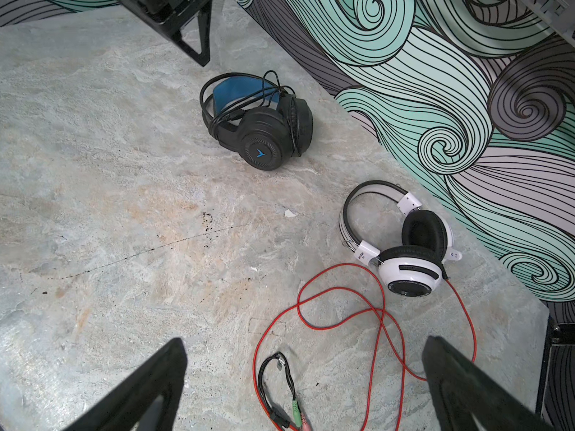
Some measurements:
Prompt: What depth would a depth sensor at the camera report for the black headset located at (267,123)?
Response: 15.3 inches

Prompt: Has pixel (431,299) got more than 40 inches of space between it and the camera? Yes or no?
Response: No

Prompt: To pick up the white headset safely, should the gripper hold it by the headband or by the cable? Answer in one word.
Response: Headband

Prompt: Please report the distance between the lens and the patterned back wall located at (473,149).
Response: 18.5 inches

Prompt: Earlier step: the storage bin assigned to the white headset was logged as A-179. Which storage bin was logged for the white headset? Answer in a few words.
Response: Bin A-179

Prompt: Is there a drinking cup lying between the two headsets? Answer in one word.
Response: No

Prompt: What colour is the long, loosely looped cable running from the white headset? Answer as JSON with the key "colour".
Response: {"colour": "red"}

